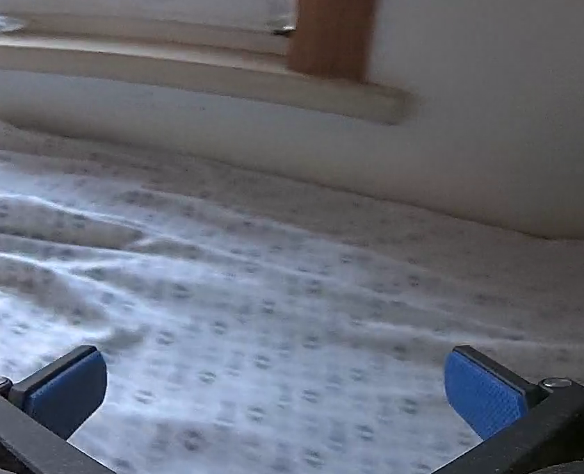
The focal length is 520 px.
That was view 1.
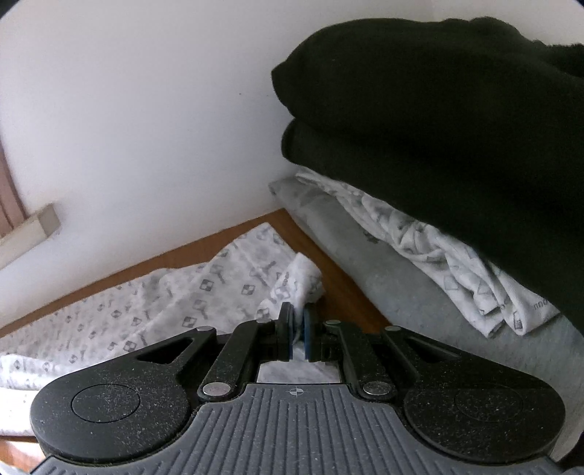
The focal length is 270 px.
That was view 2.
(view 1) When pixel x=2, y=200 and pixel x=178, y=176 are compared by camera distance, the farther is pixel x=178, y=176.
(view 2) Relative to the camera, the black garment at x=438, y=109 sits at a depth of 103 millimeters.
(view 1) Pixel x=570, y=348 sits 320 millimeters from the camera.
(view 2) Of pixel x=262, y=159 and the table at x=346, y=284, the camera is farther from pixel x=262, y=159.
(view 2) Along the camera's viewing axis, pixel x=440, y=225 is 124 millimeters out.
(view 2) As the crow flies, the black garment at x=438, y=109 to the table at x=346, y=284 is 127 millimeters.
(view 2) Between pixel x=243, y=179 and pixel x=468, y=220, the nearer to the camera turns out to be pixel x=468, y=220.
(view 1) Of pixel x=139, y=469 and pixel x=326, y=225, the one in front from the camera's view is pixel x=139, y=469.
